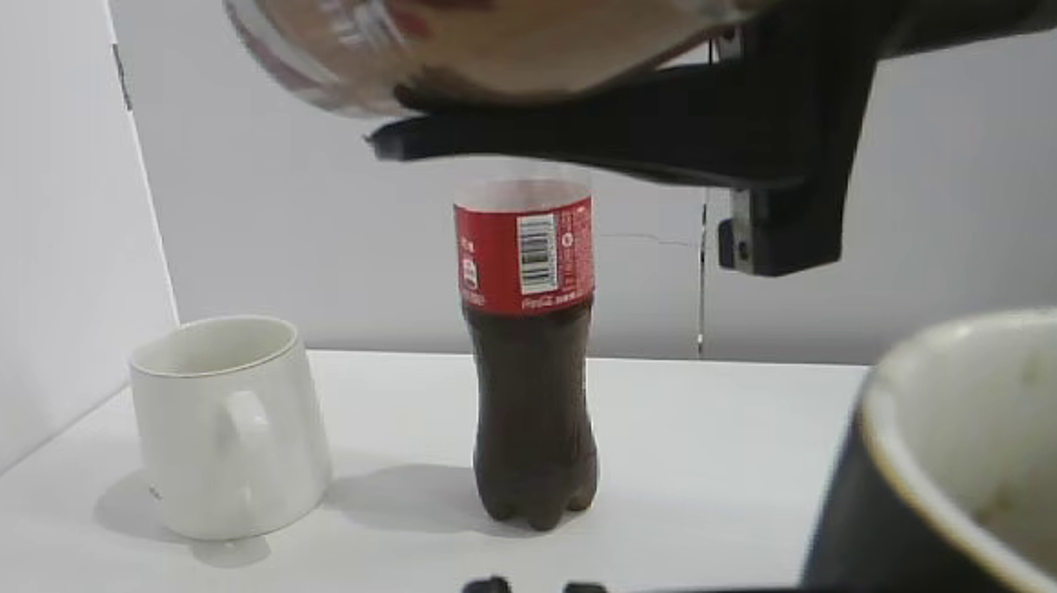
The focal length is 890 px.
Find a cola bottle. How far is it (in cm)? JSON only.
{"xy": [532, 364], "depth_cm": 40.2}
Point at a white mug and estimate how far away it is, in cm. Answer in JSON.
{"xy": [231, 428], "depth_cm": 41.0}
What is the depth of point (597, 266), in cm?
64.1
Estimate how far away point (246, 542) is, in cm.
43.8
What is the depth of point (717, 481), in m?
0.469
